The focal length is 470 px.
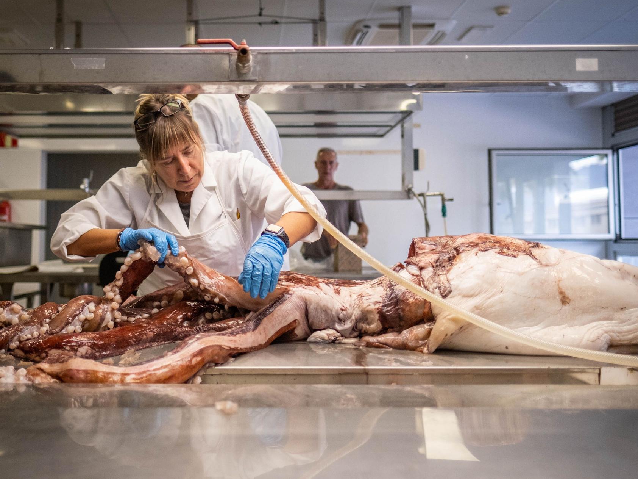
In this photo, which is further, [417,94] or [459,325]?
[417,94]

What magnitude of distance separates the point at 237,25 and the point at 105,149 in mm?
2073

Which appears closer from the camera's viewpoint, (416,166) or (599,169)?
(416,166)

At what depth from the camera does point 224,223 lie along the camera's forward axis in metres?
2.16

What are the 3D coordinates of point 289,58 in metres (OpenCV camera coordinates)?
(-0.08, -0.48, 1.27)

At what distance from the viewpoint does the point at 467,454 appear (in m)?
0.79

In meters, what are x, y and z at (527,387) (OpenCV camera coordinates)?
(0.51, 0.36, 1.17)

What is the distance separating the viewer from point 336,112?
4.00 meters

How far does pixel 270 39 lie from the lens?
584cm

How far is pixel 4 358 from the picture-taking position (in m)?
1.37

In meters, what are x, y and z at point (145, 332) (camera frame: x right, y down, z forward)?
(-0.56, 0.30, 1.50)

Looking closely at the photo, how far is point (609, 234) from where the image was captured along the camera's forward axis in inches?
311

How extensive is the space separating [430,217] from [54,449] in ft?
24.3

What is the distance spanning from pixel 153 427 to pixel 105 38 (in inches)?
234

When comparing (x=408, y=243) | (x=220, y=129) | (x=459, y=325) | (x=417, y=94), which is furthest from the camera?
(x=408, y=243)

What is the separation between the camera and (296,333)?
5.63ft

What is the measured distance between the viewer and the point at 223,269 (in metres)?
2.19

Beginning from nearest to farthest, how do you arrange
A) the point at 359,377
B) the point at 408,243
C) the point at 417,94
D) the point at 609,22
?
the point at 359,377 → the point at 417,94 → the point at 609,22 → the point at 408,243

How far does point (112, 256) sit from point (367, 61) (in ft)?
9.93

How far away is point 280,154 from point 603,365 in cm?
242

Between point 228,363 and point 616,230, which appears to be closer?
point 228,363

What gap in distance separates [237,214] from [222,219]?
0.16 metres

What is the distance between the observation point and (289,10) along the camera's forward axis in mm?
4965
